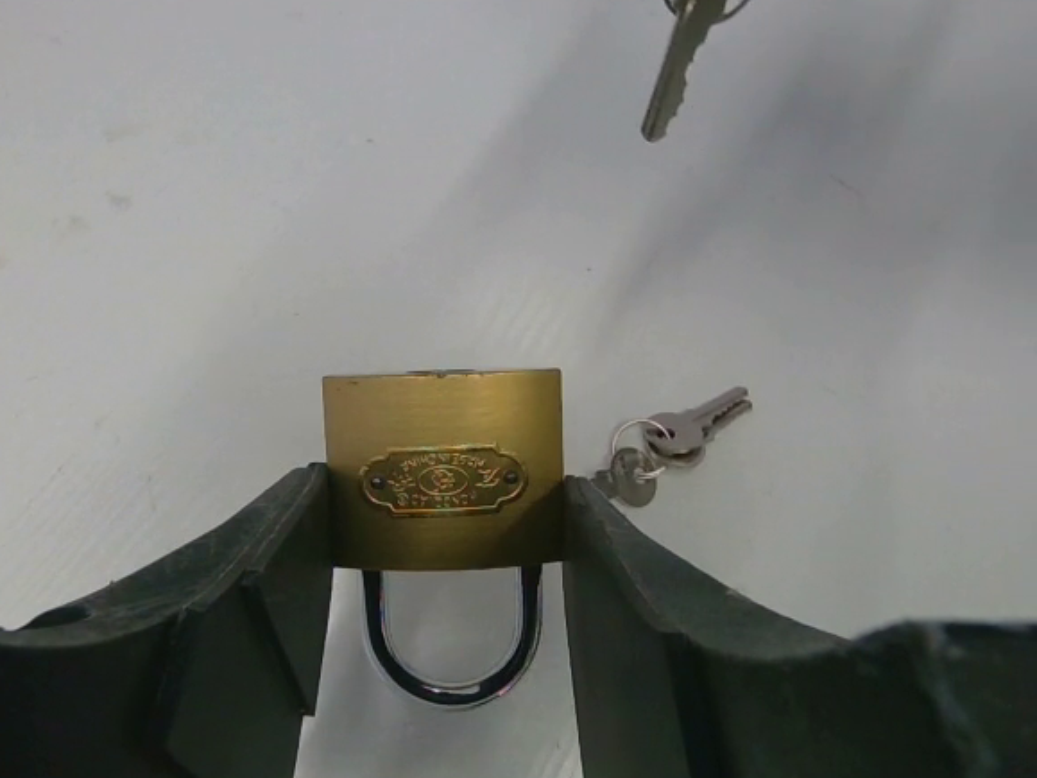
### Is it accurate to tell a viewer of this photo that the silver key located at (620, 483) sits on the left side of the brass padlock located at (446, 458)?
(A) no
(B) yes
A

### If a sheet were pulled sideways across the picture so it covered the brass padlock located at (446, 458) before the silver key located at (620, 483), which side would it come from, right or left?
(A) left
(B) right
A

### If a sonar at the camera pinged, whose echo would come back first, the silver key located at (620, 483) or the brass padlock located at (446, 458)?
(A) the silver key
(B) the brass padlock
B

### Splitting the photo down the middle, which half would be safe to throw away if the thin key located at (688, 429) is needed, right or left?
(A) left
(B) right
A

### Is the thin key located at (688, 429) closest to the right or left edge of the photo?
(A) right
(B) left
A

